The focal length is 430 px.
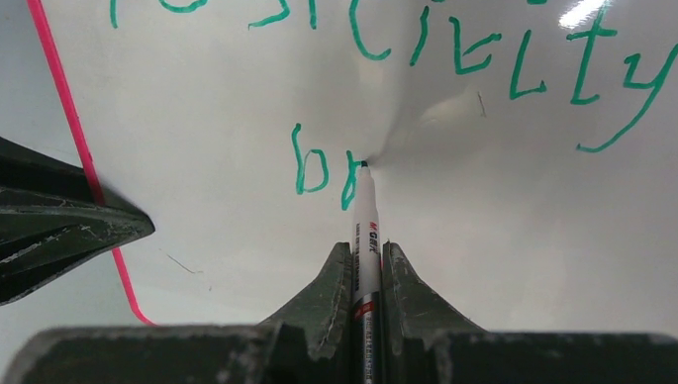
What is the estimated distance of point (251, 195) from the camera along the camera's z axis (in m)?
0.219

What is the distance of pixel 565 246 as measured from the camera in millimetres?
198

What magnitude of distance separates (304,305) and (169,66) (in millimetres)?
136

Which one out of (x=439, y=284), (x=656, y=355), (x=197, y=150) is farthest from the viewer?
(x=439, y=284)

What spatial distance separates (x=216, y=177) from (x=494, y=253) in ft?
0.475

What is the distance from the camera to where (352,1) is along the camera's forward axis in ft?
0.498

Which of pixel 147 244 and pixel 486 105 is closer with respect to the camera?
pixel 486 105

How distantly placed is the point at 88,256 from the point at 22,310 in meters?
0.171

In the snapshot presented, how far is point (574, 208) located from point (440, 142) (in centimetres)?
6.9

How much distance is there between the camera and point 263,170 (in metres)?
0.207

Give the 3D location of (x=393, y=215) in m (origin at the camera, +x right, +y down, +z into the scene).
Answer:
(0.027, 0.012, 0.208)

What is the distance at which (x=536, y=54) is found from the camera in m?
0.149

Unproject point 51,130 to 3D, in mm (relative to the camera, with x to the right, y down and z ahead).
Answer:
(-236, -51, 369)

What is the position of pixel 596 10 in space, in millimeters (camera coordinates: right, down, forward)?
(86, -61, 136)

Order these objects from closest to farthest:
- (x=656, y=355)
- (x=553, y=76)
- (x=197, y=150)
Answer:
(x=656, y=355)
(x=553, y=76)
(x=197, y=150)

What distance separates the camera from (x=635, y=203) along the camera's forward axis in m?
0.176

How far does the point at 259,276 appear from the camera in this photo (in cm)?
25.8

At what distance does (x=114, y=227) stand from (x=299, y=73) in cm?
13.8

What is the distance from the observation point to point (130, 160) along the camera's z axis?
221 millimetres

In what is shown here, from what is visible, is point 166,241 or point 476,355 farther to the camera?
point 166,241

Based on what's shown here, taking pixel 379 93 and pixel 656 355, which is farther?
pixel 379 93

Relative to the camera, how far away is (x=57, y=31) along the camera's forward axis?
184mm

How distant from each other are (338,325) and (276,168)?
13.6cm
